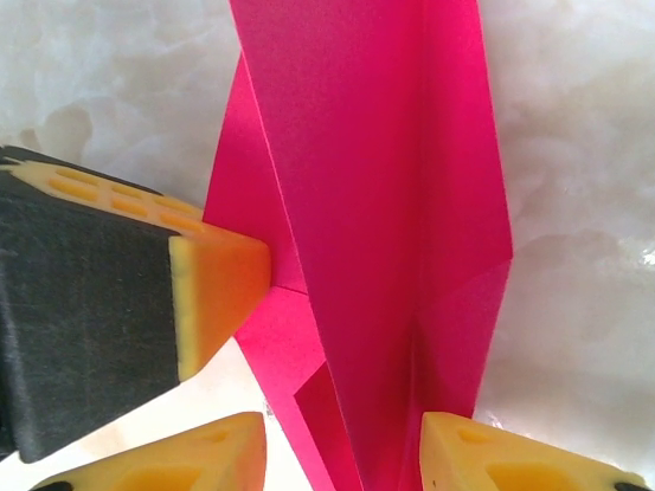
Depth to the spot at 532,389, please.

11.4 cm

Please tell me the depth of the spot at 462,395 as seen from the camera.

10.2 cm

Which is the more distant of the spot at 271,353 and the spot at 149,279?

The spot at 271,353

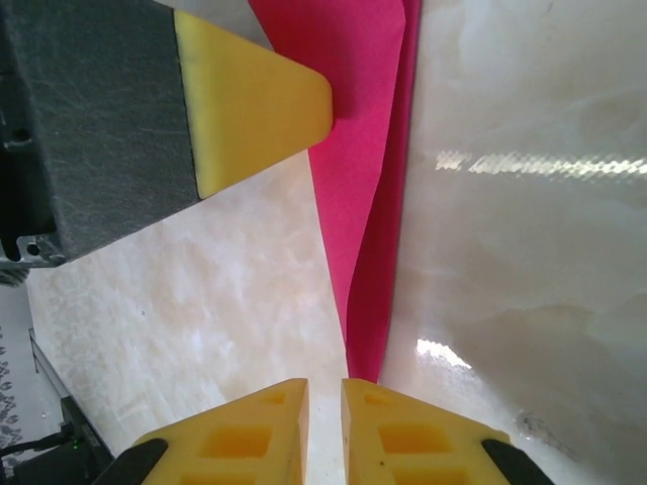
Depth to the spot at 102,122, please.

6.7 cm

Please tell me the depth of the spot at 539,115 as seen from the camera.

7.9 cm

Which is the more distant of the spot at 462,238 and the spot at 322,241?

The spot at 322,241

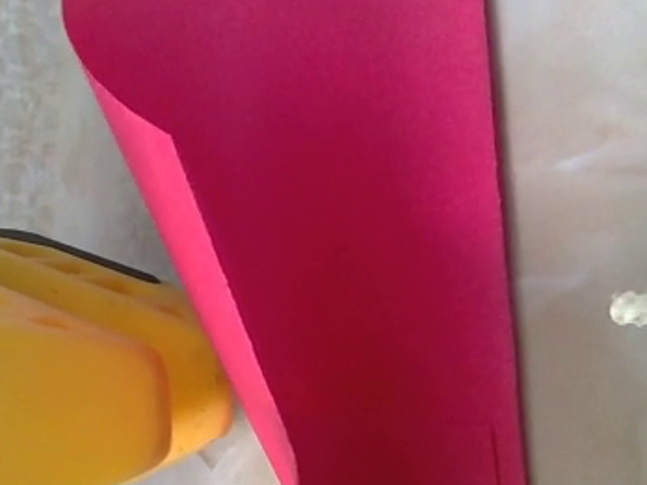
Depth to the spot at 471,242, please.

8.8 cm

Please tell me the depth of the spot at 365,236 as seen from the camera.

9.9 cm

Which is the more distant of the spot at 290,116 and the spot at 36,207?

The spot at 36,207

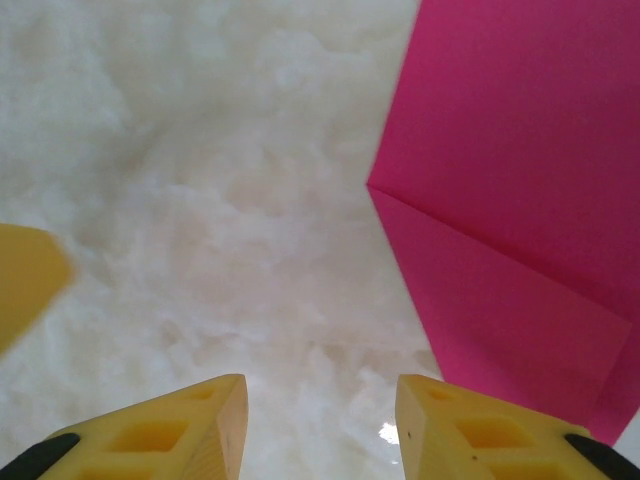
Depth to the spot at 442,212, please.

12.6 cm

Please tell me the depth of the spot at 109,55 as seen from the camera.

20.9 cm

Which is the more distant of the spot at 146,245 and the spot at 208,88?

The spot at 146,245

